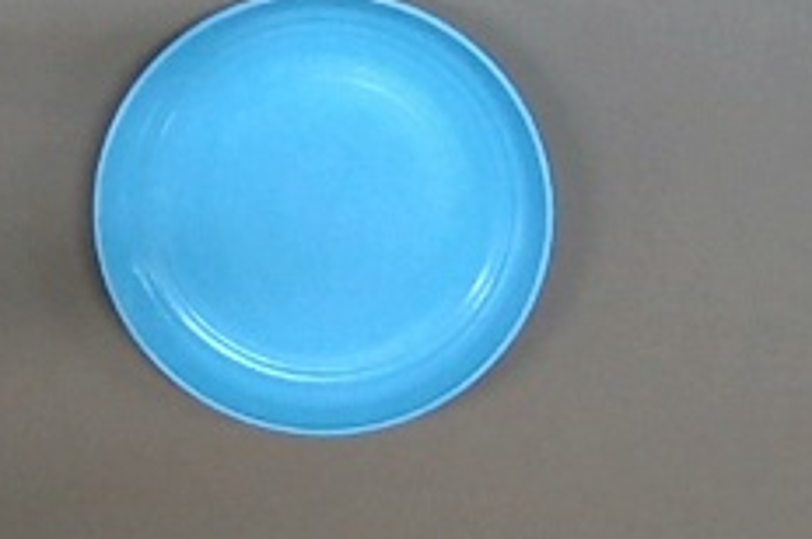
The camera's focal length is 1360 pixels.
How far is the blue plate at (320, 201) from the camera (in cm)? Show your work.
Physical size: about 19.5 cm
Edges: (96, 211), (551, 211)
Size in pixels = 551 - 96 = 455 px
Depth = focal length * physical size / size in pixels = 1360 * 19.5 / 455 = 58.3 cm
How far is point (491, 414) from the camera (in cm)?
61.9
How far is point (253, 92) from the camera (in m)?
0.586
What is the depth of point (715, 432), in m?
0.620
